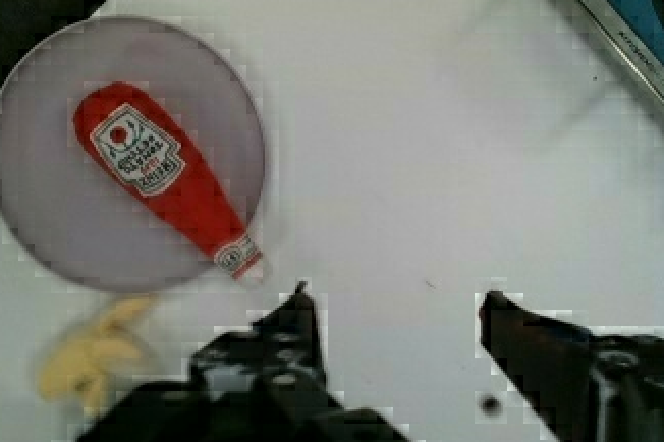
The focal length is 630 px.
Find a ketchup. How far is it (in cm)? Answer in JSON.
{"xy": [163, 176], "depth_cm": 49.5}
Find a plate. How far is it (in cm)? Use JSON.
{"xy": [43, 206], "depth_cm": 54.1}
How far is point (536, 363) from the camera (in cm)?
15.2
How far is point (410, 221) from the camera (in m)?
0.56
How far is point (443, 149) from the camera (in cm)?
56.5
